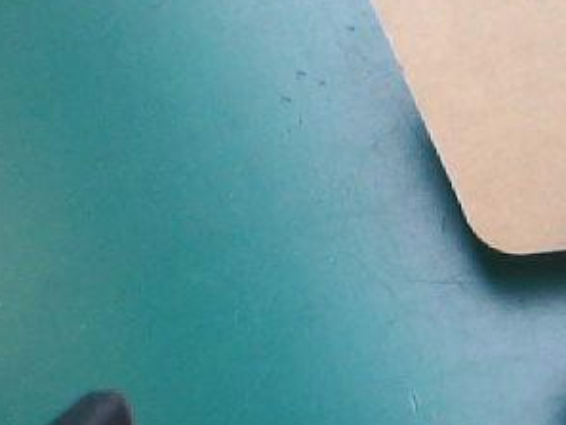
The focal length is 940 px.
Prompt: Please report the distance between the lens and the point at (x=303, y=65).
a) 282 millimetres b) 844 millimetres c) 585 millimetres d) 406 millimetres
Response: d)

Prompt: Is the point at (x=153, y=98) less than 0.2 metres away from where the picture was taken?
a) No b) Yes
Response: a)

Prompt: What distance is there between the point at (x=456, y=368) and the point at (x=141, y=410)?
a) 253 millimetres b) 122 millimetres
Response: b)

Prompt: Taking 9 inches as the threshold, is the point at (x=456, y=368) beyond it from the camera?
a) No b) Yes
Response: b)

